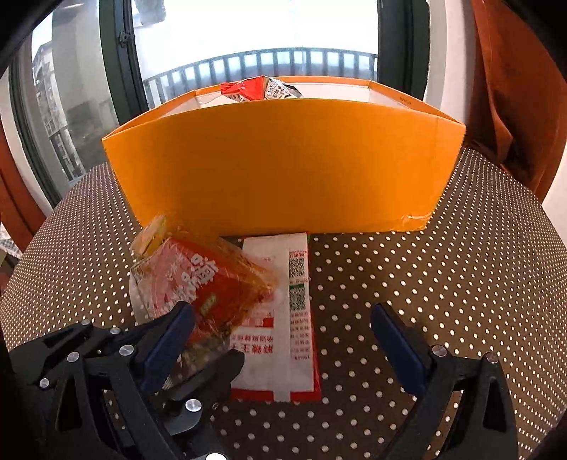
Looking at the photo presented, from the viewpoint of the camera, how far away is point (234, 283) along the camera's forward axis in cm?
13.3

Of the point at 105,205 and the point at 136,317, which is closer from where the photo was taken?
the point at 136,317

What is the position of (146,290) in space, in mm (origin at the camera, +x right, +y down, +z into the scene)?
(-97, 34, 131)

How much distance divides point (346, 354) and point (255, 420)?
0.071m

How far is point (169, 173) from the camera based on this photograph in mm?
145

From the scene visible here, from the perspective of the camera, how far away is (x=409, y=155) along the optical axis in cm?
13.0

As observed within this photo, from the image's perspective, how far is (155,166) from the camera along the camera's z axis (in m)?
0.139

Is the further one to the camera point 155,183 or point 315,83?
point 315,83

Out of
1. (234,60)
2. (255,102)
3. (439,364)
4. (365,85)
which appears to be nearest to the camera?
(439,364)

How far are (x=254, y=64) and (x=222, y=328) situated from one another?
202.0 centimetres

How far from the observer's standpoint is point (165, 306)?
123mm

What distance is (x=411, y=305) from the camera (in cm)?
14.0

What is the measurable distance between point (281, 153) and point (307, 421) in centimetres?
16.8

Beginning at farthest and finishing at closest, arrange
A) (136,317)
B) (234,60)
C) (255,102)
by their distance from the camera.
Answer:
(234,60), (136,317), (255,102)

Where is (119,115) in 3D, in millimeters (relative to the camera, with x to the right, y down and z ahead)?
(-504, -395, 445)

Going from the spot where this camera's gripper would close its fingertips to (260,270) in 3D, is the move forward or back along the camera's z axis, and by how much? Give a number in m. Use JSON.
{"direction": "forward", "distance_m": 0.028}

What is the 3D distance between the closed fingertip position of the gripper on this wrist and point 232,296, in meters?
0.033

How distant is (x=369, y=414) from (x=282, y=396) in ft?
0.180

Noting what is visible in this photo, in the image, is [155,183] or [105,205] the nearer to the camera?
[155,183]

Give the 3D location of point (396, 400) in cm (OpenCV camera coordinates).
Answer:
(7.1, 9.9, 9.6)

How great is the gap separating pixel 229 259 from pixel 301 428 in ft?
0.391

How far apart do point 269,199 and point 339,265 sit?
0.250 ft

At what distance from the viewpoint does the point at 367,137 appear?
12.2 cm

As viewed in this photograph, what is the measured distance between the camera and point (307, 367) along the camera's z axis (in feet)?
0.388

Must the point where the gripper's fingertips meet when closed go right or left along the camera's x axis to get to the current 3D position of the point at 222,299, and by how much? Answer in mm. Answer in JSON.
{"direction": "left", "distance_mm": 38}

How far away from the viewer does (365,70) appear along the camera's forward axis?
1354 millimetres

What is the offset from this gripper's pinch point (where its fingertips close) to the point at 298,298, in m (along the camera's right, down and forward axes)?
(0.010, 0.003, 0.020)
